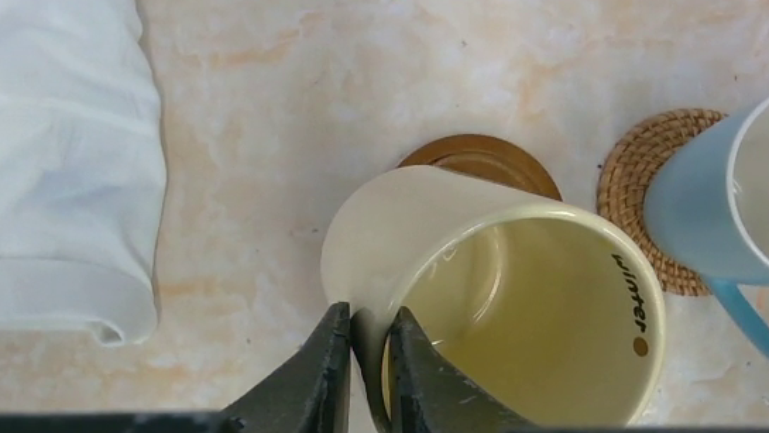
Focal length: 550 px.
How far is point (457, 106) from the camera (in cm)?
32.8
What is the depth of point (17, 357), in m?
0.336
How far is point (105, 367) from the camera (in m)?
0.333
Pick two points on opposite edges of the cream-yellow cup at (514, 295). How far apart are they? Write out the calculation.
True span ≈ 8.1 cm
Endpoints: (352, 306), (659, 287)
Span in pixels = √((659 − 352)² + (306 − 287)²) = 308 px
